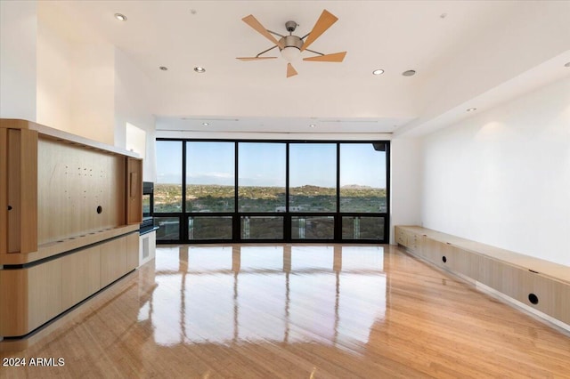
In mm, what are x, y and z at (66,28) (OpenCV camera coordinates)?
(-3097, -2289, 3533)

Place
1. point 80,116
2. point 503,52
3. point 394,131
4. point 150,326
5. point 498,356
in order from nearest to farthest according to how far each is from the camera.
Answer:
1. point 498,356
2. point 150,326
3. point 503,52
4. point 80,116
5. point 394,131

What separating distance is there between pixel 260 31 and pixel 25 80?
2.64 meters

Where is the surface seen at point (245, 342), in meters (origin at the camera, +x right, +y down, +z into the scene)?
(-0.39, 1.49, 2.43)

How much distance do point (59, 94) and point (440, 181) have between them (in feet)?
24.1

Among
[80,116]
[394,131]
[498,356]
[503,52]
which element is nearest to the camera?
[498,356]

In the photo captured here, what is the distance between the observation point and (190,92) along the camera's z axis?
17.0 feet

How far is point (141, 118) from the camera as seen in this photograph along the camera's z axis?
15.4ft

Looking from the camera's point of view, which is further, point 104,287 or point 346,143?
point 346,143

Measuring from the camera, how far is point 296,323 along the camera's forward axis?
2.77m

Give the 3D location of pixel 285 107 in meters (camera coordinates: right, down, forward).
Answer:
(0.01, -1.75, 5.30)

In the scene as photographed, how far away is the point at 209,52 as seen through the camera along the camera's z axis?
3.99m

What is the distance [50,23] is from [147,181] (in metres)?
2.69

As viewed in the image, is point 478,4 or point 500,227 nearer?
point 478,4

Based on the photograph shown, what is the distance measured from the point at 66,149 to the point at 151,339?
98.1 inches

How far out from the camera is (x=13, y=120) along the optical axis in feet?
7.72

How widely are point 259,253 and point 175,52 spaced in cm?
422

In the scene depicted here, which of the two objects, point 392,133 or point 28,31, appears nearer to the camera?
point 28,31

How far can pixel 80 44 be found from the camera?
3852 mm

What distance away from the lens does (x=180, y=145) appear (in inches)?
267

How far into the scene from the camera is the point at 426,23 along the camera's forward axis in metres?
3.22

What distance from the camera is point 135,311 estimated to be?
9.89 feet

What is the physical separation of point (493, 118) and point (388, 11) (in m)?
2.71
